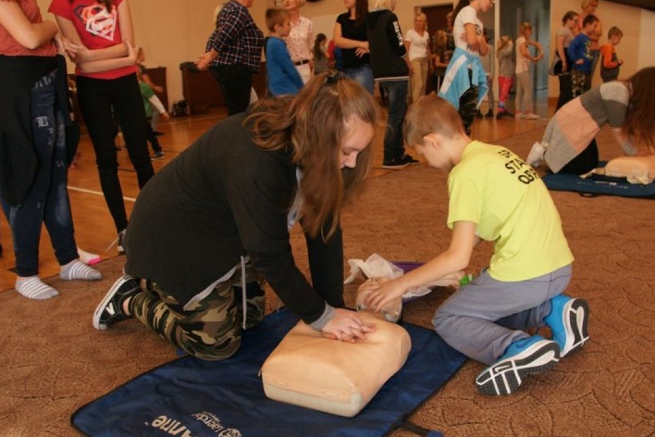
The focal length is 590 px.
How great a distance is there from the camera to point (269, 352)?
6.12 ft

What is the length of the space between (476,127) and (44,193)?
17.9ft

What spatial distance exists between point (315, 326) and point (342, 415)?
24 centimetres

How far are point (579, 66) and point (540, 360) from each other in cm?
579

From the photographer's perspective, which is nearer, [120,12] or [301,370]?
[301,370]

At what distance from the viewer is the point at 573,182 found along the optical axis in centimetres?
378

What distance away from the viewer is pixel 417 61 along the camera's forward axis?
26.1 ft

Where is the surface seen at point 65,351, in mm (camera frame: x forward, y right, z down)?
(1977, -872, 442)

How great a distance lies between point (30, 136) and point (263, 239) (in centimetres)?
136

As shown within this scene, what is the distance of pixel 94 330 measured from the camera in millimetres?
2112

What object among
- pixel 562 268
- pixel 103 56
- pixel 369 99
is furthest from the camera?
pixel 103 56

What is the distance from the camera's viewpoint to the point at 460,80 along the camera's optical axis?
4.38 meters

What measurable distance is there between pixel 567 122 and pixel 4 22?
325 centimetres

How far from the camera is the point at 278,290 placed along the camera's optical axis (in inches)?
59.0

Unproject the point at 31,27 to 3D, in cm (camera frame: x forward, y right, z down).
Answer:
(218, -107, -69)

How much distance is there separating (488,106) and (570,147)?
4935 mm

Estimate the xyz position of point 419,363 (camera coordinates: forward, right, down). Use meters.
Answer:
(1.72, 0.27, 0.43)

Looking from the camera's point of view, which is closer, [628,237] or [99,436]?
[99,436]

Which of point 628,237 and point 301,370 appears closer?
point 301,370

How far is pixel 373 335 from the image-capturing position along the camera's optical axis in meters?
1.61

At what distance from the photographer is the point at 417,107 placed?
174 centimetres

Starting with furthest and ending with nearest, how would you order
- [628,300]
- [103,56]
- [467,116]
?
[467,116] > [103,56] > [628,300]

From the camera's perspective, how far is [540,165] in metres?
4.30
